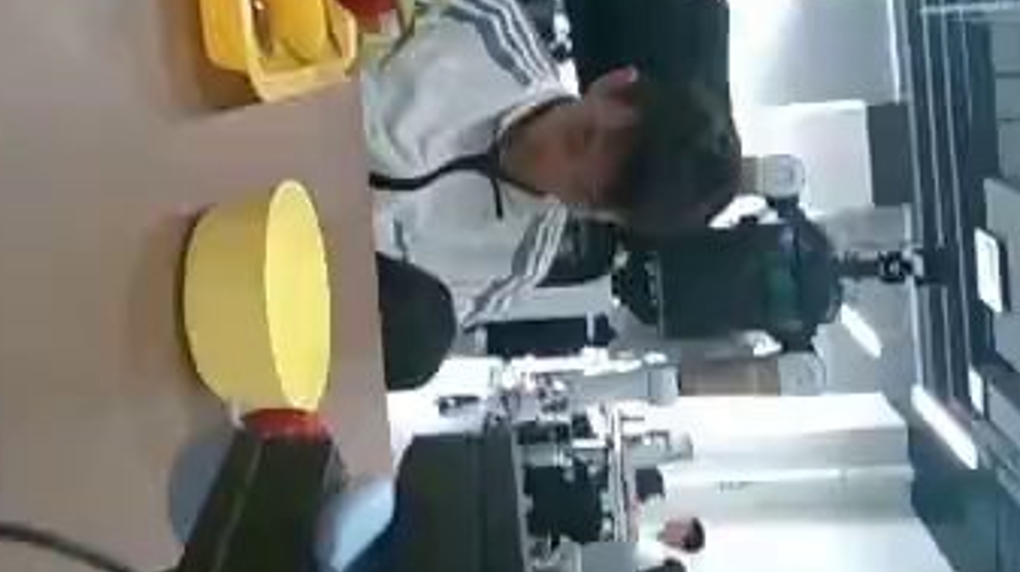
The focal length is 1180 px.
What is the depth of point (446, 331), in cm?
110.9
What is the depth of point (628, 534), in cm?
594.0
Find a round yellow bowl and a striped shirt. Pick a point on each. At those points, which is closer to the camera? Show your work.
Round yellow bowl: at (252, 258), depth ≈ 54.8 cm
Striped shirt: at (476, 68), depth ≈ 145.8 cm
Compare the depths: 54.8 < 145.8
Closer to the camera: round yellow bowl
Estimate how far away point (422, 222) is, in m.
1.473
